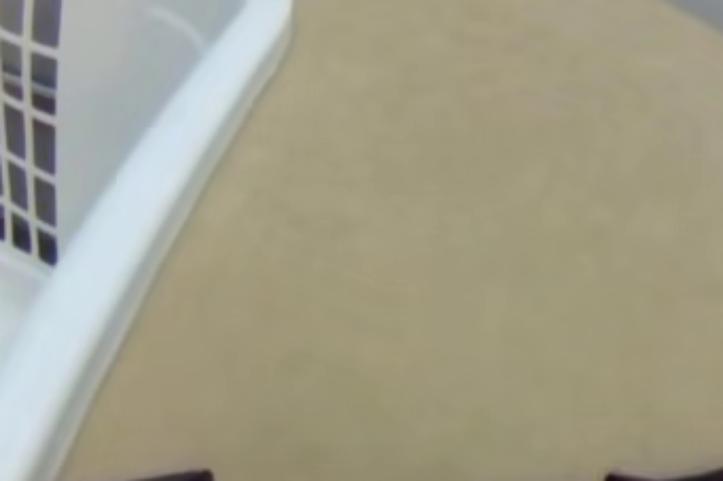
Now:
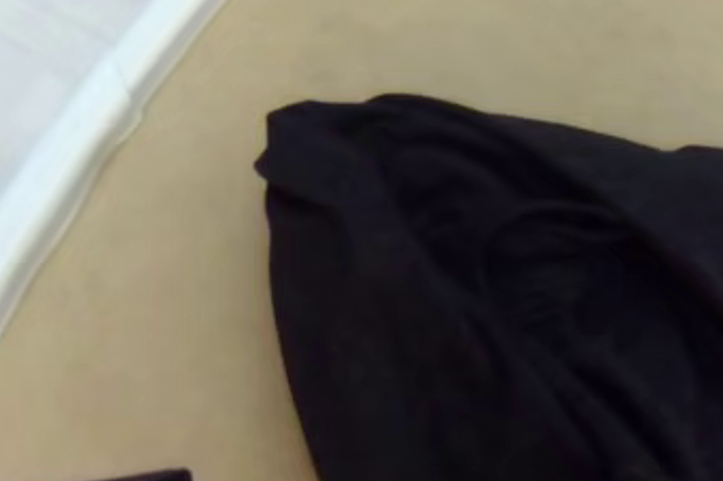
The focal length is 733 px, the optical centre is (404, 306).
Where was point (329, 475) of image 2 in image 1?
out of view
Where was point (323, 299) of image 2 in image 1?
out of view
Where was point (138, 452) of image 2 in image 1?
out of view
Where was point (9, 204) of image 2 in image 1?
out of view
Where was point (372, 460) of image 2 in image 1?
out of view
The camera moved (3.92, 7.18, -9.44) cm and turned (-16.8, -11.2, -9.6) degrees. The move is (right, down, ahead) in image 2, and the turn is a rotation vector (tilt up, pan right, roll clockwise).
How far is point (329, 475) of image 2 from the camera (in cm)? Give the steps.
Match in image 1: out of view, so can't triangulate
Estimated depth ≈ 22.0 cm
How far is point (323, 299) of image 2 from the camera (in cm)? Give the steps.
Match in image 1: out of view, so can't triangulate
Estimated depth ≈ 20.5 cm
